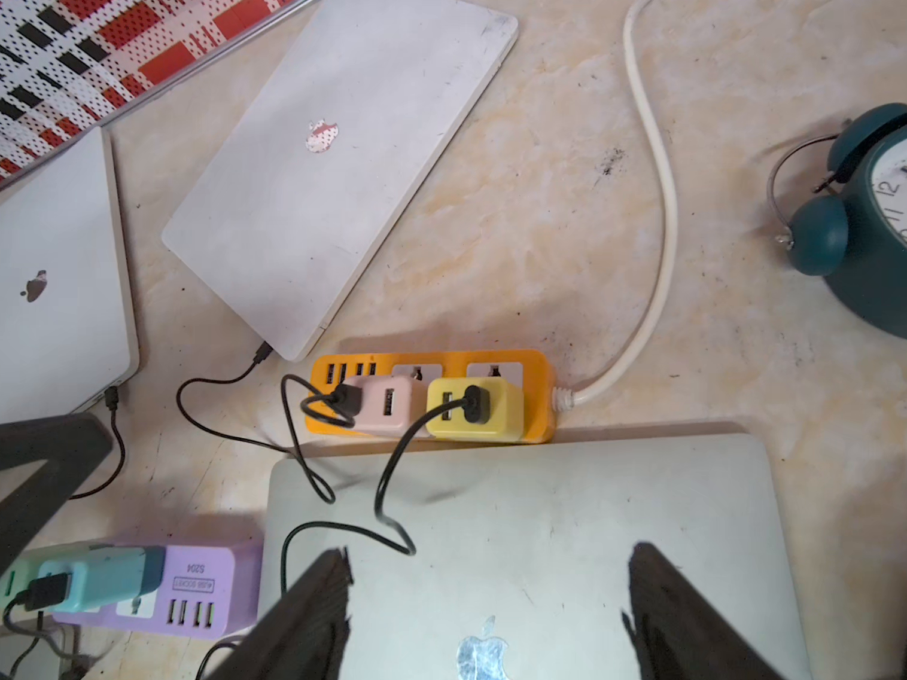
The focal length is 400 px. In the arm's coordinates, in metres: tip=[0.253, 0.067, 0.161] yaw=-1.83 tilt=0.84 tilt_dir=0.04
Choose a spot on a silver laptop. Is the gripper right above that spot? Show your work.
Silver laptop: at (527, 497)
Spot straight below the gripper: (560, 537)
Error right in the picture ≈ -0.017 m
Error up in the picture ≈ 0.019 m
Picture right, in the arm's axes = (cos(yaw), sin(yaw)) = (cos(-1.83), sin(-1.83)) = (-0.256, -0.967)
Picture up, in the arm's axes = (-sin(yaw), cos(yaw)) = (0.967, -0.256)
Move = error right * picture right + error up * picture up = -0.017 * (-0.256, -0.967) + 0.019 * (0.967, -0.256) = (0.023, 0.012) m
Target = tip + move = (0.253, 0.067) + (0.023, 0.012) = (0.276, 0.079) m
Distance to move = sqrt(0.023^2 + 0.012^2) = 0.026 m
Lined up (within 0.02 m)? 0.026 >= 0.02, so no
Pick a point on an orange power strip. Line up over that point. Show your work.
Orange power strip: at (539, 384)
Spot straight below the gripper: (560, 537)
Error right in the picture ≈ -0.005 m
Error up in the picture ≈ 0.074 m
Picture right, in the arm's axes = (cos(yaw), sin(yaw)) = (cos(-1.83), sin(-1.83)) = (-0.256, -0.967)
Picture up, in the arm's axes = (-sin(yaw), cos(yaw)) = (0.967, -0.256)
Move = error right * picture right + error up * picture up = -0.005 * (-0.256, -0.967) + 0.074 * (0.967, -0.256) = (0.073, -0.014) m
Target = tip + move = (0.253, 0.067) + (0.073, -0.014) = (0.326, 0.053) m
Distance to move = sqrt(0.073^2 + (-0.014)^2) = 0.074 m
Already lined up (within 0.02 m)? 0.074 >= 0.02, so no
